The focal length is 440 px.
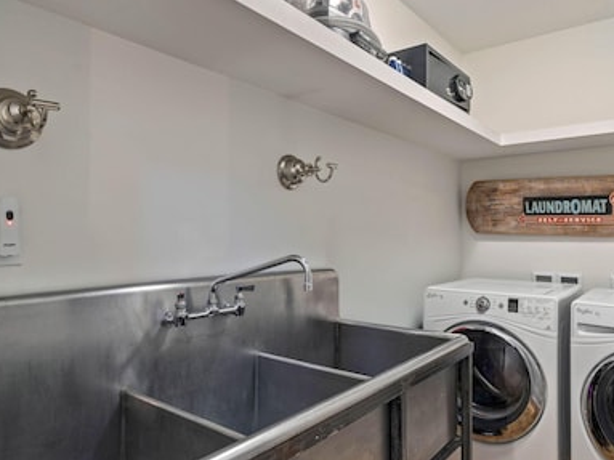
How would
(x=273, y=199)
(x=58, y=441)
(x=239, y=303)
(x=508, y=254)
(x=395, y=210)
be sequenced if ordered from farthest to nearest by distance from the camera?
(x=508, y=254), (x=395, y=210), (x=273, y=199), (x=239, y=303), (x=58, y=441)

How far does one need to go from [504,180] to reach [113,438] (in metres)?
2.68

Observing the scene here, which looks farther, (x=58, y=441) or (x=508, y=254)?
(x=508, y=254)

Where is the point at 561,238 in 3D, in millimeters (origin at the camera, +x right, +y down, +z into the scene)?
(1622, 52, 2679)

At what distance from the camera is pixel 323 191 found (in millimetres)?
1878

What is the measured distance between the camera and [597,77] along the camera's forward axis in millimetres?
2595

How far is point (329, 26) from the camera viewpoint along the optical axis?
1.39 m

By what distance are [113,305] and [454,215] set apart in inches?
94.7

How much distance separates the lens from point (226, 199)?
4.95 feet

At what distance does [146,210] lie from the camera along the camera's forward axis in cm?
130

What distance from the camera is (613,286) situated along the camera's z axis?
8.13 ft

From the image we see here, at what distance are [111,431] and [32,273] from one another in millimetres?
442

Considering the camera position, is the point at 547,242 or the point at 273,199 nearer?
the point at 273,199

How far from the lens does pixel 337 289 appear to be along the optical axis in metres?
1.83

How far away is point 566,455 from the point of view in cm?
214

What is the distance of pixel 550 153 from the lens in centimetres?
275

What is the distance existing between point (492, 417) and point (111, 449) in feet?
5.83

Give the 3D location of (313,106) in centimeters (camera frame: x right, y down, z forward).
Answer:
(3, -50, 181)

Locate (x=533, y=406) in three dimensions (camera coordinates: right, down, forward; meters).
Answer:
(1.07, 0.83, 1.98)

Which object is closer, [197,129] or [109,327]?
[109,327]

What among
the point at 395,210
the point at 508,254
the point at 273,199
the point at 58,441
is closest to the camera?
the point at 58,441

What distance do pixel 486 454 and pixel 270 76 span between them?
2.05 meters

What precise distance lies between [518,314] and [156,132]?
5.85 ft
